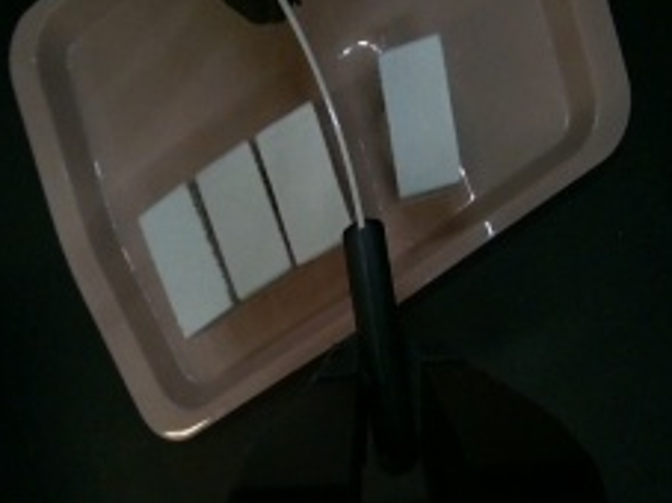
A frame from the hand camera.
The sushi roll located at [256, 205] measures 0.8in across.
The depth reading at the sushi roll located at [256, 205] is 5.7in.
